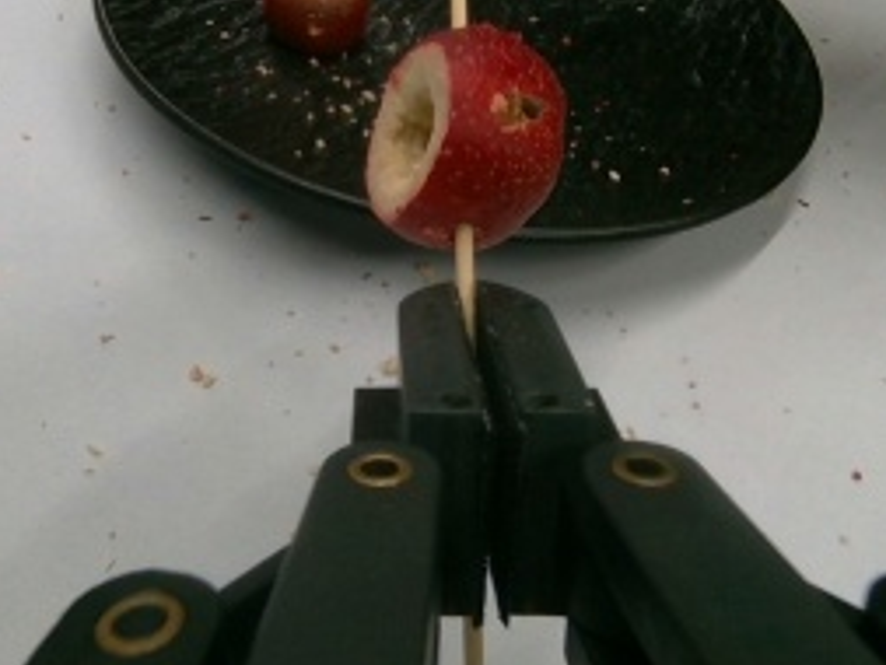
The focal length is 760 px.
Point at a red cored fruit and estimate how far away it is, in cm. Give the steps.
Position in the image: (467, 127)
Opposite edges: (442, 245), (496, 28)
Size in pixels = √((496 − 442)² + (245 − 28)²) = 224 px
Real size ≈ 2.6 cm
Depth = focal length × real size ÷ size in pixels = 760 × 2.6 ÷ 224 = 8.8 cm
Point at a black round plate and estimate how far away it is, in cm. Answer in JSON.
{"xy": [670, 40], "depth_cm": 24.0}
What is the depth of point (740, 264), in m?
0.195
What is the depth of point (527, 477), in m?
0.075
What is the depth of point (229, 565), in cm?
13.0
